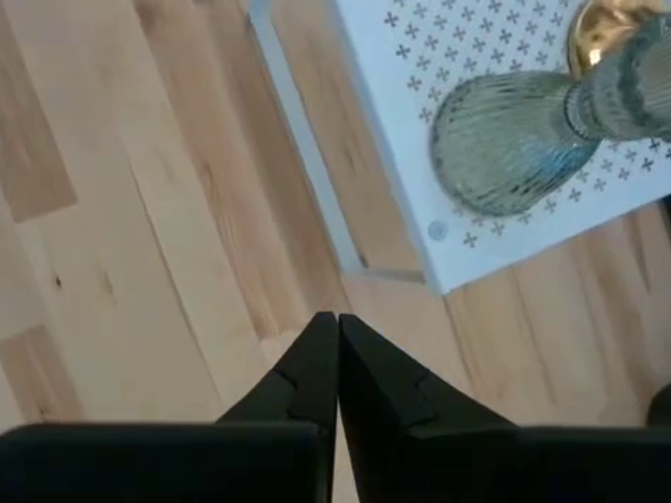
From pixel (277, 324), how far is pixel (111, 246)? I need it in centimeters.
13.8

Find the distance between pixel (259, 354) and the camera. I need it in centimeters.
35.0

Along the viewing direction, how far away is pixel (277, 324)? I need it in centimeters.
35.5

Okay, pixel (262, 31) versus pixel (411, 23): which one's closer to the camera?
pixel (411, 23)

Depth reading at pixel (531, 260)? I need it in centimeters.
41.7

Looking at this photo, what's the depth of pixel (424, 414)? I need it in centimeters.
6.2

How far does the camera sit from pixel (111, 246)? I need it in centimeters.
32.2

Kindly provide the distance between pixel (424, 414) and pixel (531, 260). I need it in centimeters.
39.0

